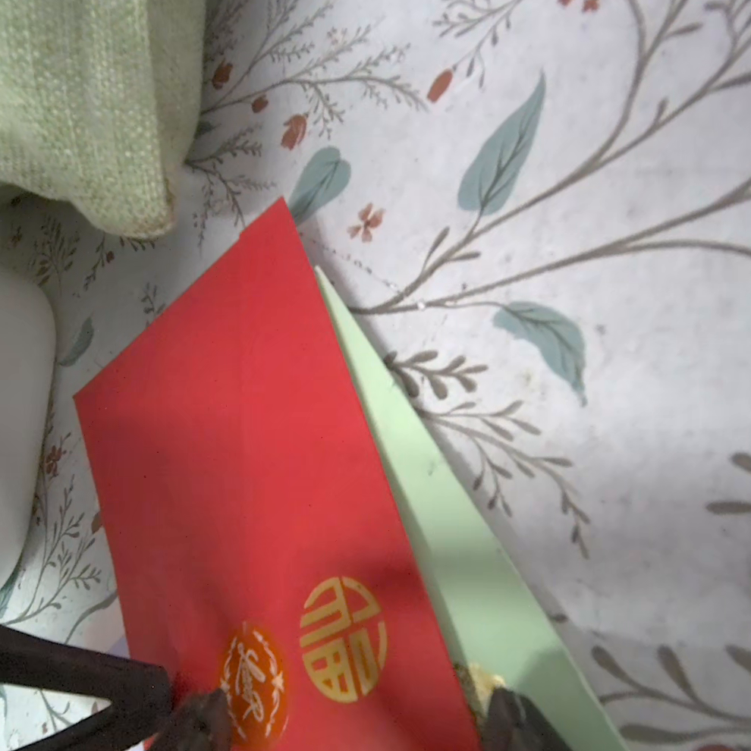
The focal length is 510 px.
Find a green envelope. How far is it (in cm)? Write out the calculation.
Pixel: (501, 634)
Edge pixels: (443, 634), (524, 583)
Span in pixels = √((524 - 443)² + (634 - 583)²) = 96 px
Real span ≈ 2.0 cm
Distance = focal length · real span / span in pixels = 510 · 2.0 / 96 = 10.6 cm
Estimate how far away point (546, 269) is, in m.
0.112
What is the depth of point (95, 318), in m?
0.220
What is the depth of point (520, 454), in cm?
10.9
